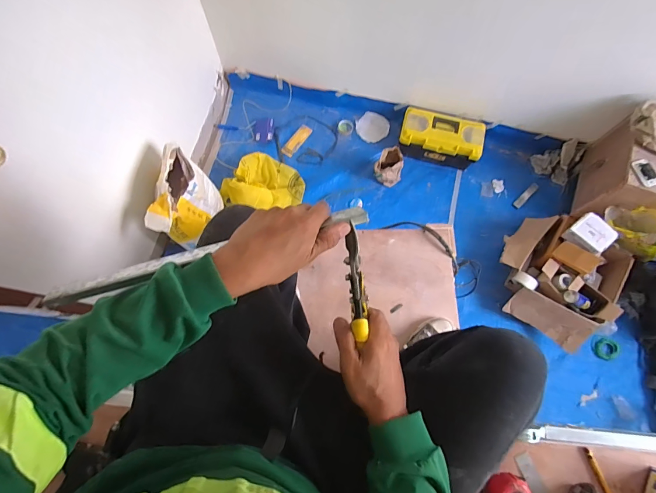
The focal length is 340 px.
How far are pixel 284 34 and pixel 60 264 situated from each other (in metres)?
1.344

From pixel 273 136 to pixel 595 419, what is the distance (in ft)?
6.395

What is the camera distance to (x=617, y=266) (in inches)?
56.37

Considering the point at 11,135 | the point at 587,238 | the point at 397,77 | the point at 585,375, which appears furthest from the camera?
the point at 397,77

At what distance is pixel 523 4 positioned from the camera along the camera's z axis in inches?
58.51

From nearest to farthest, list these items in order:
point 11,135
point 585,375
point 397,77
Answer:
point 11,135 < point 585,375 < point 397,77

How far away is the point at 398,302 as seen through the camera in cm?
100.4

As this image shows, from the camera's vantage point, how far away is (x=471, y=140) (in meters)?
1.617

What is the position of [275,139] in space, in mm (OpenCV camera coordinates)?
(-274, -552, 1778)

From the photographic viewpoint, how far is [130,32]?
127.2 cm

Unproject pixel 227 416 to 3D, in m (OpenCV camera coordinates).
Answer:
(-0.141, 0.239, 0.482)

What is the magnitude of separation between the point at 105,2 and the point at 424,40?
4.280ft

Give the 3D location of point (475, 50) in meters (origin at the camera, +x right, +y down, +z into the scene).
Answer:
(0.700, -0.927, 1.625)

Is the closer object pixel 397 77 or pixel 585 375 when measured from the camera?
pixel 585 375

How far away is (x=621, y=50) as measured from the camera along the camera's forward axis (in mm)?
1380

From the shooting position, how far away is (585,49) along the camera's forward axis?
145.7cm

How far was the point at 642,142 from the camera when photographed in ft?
4.328

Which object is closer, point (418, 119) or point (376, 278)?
point (376, 278)

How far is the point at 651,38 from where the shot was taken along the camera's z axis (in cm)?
129.9

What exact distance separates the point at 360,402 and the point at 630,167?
5.128 feet

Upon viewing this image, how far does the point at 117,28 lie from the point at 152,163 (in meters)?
0.470

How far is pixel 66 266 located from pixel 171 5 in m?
1.070

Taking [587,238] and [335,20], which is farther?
[335,20]
